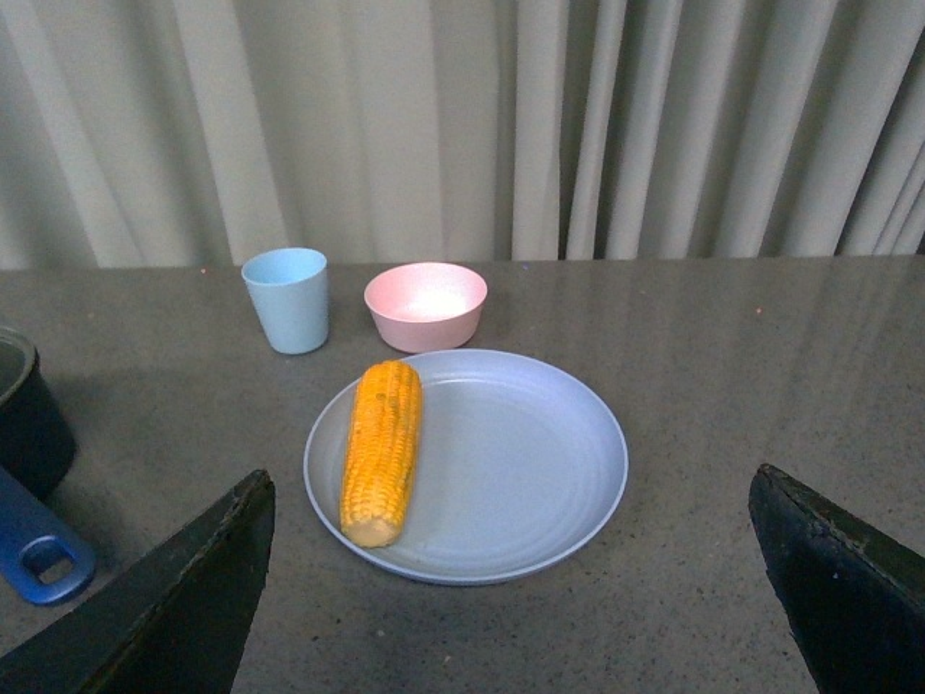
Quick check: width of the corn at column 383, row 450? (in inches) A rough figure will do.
2 inches
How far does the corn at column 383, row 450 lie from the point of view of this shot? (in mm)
372 millimeters
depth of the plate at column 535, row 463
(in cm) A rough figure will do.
42 centimeters
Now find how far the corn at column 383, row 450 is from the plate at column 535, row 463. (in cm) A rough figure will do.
12 centimeters
